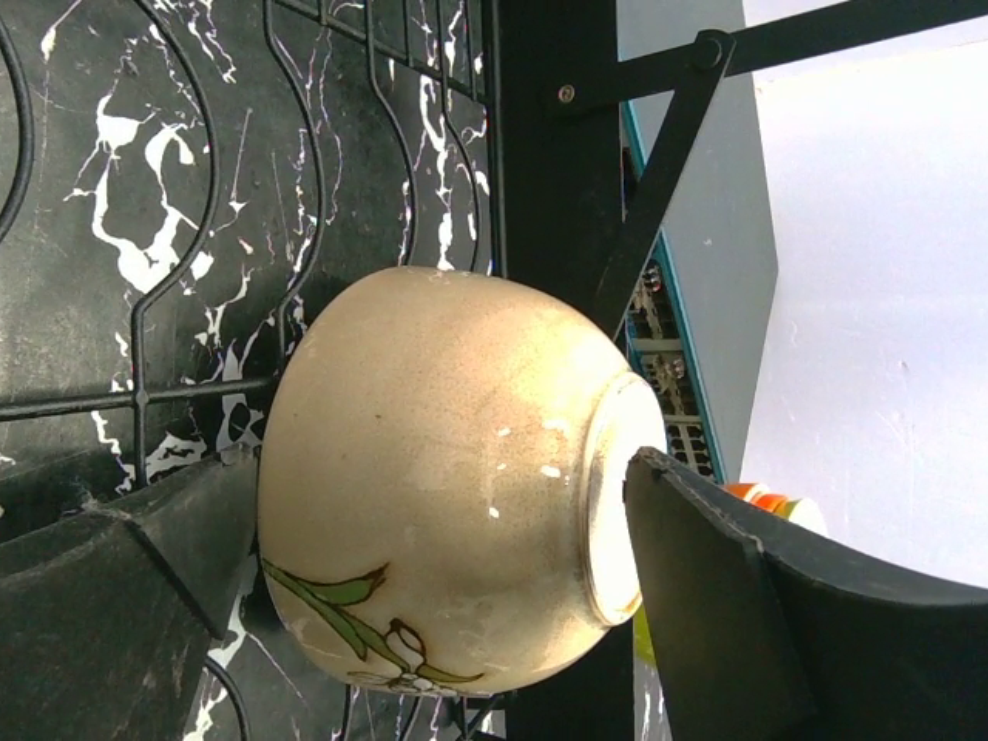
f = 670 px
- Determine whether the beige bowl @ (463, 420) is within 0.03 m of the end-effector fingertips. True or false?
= true
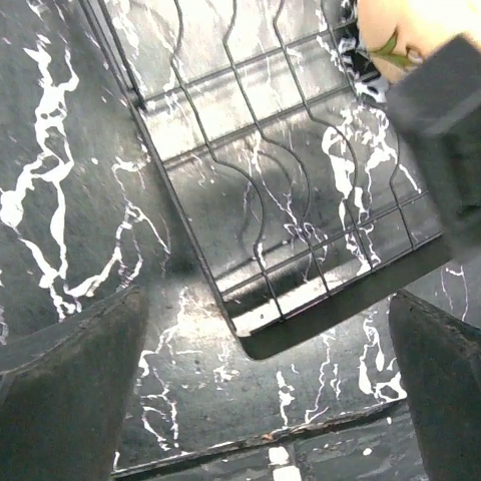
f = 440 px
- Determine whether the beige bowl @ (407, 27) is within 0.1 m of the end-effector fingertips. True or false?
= false
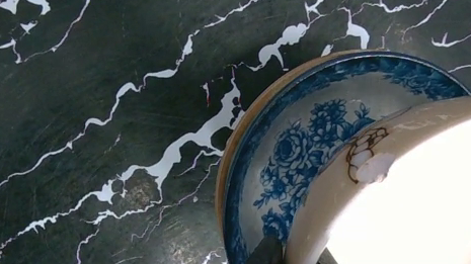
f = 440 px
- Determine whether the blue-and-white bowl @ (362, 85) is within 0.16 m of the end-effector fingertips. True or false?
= true
